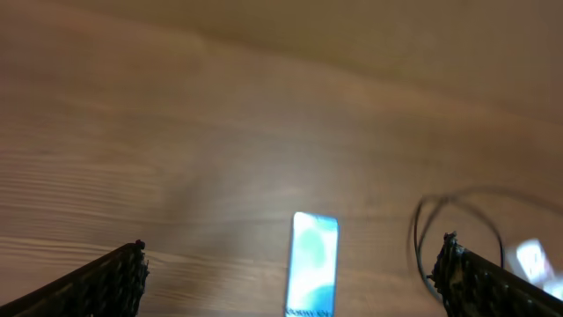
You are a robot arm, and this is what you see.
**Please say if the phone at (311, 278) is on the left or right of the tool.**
Right

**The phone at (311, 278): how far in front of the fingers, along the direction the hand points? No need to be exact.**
25 centimetres

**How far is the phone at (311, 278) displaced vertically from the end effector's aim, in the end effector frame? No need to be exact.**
29 centimetres down

